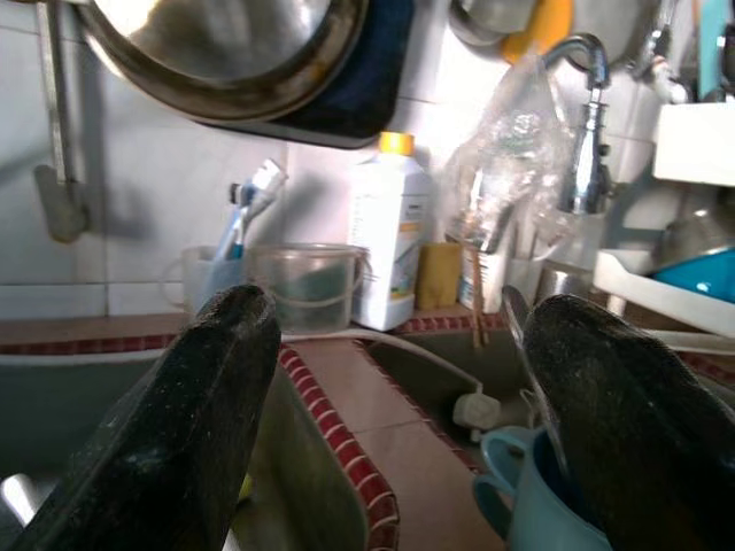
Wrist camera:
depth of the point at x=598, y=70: 46.3 cm
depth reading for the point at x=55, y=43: 39.9 cm
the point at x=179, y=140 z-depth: 48.5 cm
